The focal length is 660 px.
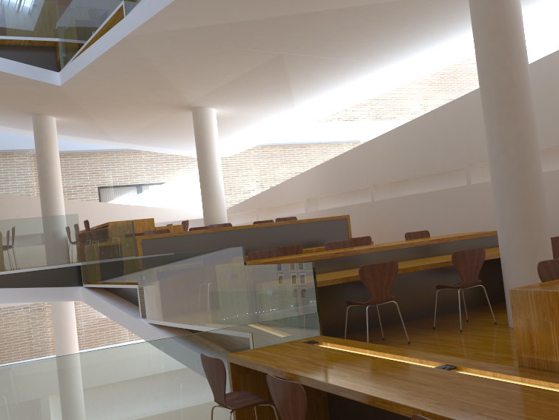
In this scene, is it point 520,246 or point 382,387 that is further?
point 520,246

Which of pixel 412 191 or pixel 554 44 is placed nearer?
pixel 554 44

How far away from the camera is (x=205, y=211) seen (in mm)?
11849

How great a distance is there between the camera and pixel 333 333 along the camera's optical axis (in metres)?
6.15

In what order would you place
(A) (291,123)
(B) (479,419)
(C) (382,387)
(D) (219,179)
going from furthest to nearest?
(A) (291,123) → (D) (219,179) → (C) (382,387) → (B) (479,419)

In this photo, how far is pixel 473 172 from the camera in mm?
8509

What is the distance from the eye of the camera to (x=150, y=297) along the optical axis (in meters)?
7.93

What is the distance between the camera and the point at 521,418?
7.85 ft

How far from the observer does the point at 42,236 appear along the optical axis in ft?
33.6

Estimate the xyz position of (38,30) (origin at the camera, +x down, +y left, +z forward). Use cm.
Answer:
(-283, 379, 1049)

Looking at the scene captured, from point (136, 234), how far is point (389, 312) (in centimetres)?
475

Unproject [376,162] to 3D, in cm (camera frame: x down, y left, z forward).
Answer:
(-74, -152, 1031)

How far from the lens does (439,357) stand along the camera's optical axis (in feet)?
11.9

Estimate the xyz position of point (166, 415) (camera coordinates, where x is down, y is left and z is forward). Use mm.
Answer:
(1377, 755, 4425)

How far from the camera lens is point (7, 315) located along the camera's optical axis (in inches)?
561

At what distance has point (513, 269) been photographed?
5.47 metres

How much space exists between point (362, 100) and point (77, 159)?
24.6 ft

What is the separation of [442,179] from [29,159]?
9.57 m

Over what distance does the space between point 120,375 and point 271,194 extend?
9.49 metres

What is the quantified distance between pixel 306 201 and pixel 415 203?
3.23 m

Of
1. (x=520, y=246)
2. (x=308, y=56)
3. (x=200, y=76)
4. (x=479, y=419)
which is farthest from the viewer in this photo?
(x=200, y=76)

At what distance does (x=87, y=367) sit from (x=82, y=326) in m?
11.2
